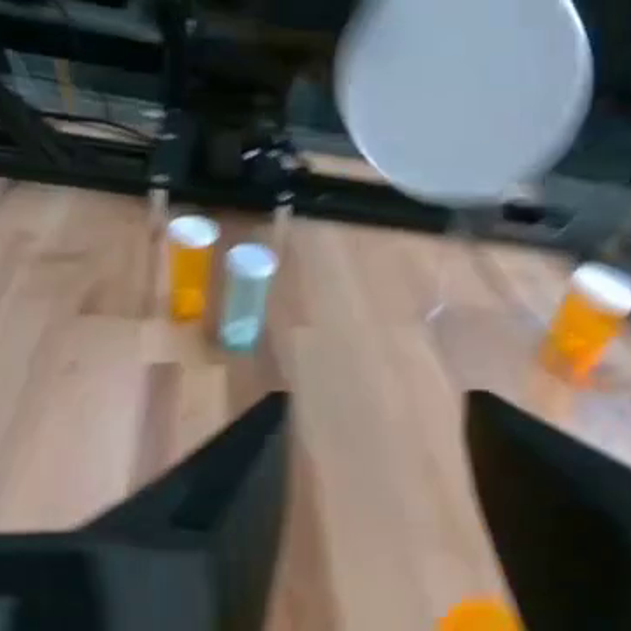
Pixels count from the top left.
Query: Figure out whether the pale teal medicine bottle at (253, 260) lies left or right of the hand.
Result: left
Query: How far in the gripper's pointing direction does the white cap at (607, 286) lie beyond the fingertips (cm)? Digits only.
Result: 26.7
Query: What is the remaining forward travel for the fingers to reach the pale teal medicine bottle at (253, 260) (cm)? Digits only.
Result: 21.5
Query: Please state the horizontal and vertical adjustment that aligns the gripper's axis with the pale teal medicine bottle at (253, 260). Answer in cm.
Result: 5.6 to the left, 2.8 down
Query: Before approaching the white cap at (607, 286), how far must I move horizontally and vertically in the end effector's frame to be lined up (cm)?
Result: 17.2 to the right, 6.0 down
